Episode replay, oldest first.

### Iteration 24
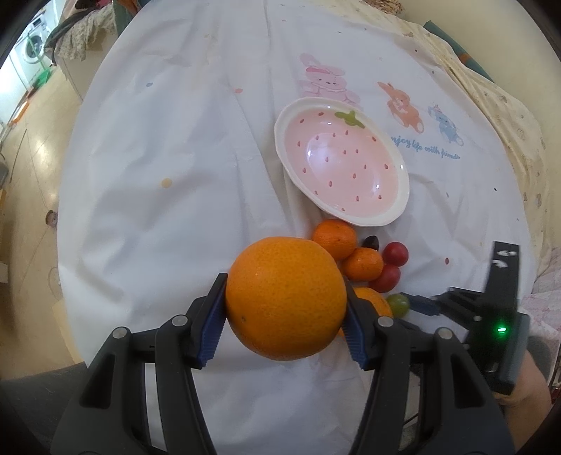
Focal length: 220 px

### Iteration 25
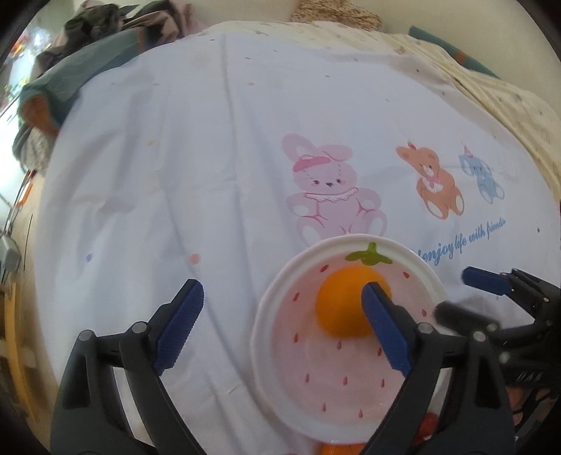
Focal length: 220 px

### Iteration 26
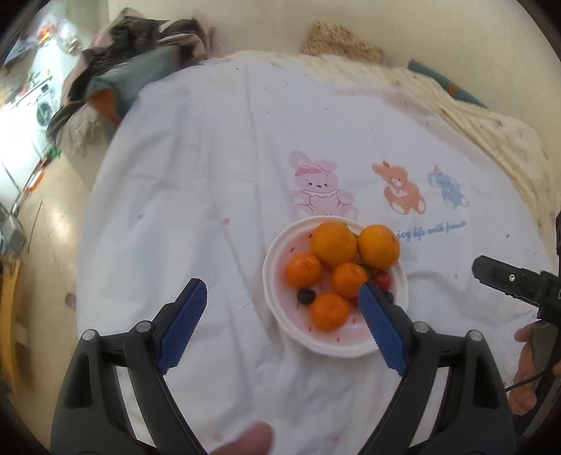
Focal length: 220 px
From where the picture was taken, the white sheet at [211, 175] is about 331 mm away.
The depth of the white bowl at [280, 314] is 216 mm.
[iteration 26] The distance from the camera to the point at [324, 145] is 419 mm.
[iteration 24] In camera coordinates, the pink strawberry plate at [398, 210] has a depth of 242 mm.
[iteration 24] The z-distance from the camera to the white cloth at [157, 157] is 183 mm.
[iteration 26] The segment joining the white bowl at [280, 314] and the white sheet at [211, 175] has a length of 239 mm.
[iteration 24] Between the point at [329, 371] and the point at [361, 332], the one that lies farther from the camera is the point at [329, 371].
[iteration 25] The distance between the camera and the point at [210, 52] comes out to 349 mm.
